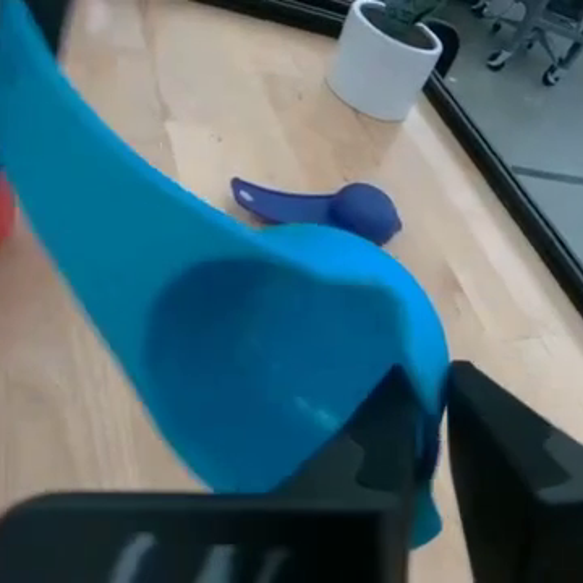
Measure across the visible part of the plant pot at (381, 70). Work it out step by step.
True size ~ 8.7 cm
Opposite edges: (339, 41), (423, 83)
Size in the image = sqrt((423 - 339)**2 + (83 - 41)**2) = 94 px
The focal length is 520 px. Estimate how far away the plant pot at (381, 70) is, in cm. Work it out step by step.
Depth = focal length * true size / size in the image = 520 * 8.7 / 94 = 48.1 cm
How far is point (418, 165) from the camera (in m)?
0.48
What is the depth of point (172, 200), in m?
0.09
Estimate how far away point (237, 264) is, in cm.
10.1
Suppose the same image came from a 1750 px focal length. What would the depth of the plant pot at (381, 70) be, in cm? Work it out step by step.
Depth = focal length * true size / size in the image = 1750 * 8.7 / 94 = 162.0 cm
